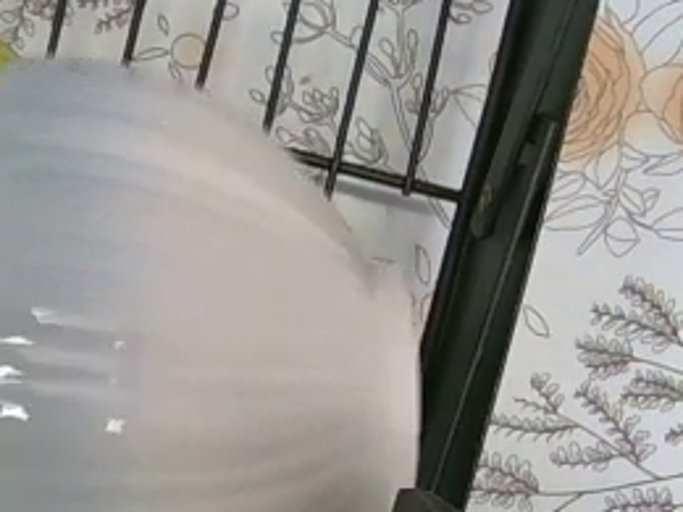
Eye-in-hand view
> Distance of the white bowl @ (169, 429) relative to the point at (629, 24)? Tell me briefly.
Around 21cm.
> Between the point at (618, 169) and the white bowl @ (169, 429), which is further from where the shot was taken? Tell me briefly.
The more distant is the point at (618, 169).
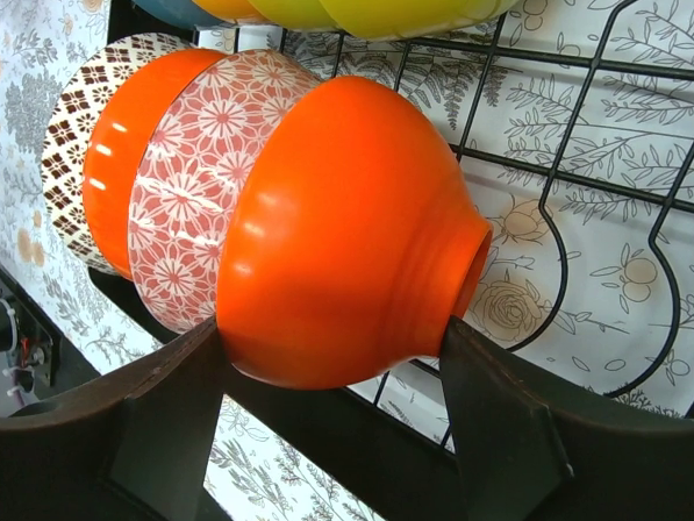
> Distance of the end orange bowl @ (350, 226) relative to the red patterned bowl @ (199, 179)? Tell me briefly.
Around 5cm.
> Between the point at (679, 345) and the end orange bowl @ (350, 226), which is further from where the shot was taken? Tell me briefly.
The more distant is the point at (679, 345).
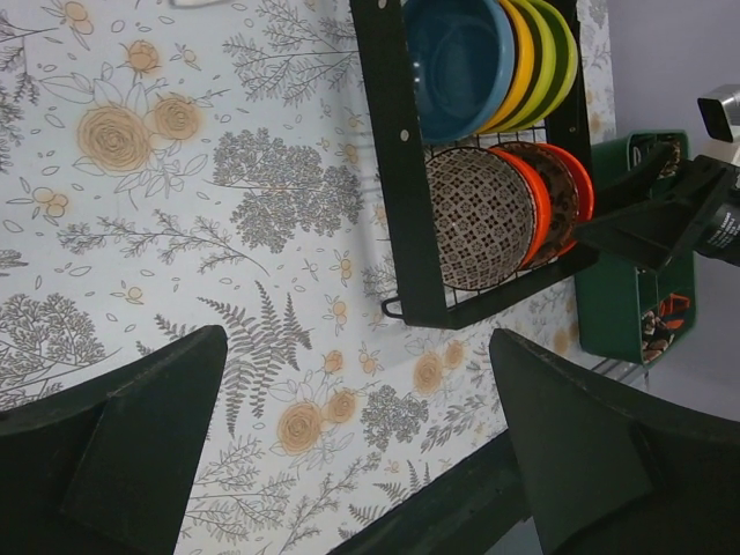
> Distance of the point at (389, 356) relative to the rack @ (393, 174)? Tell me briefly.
Around 16cm.
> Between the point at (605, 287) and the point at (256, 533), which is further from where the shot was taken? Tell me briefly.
The more distant is the point at (605, 287).
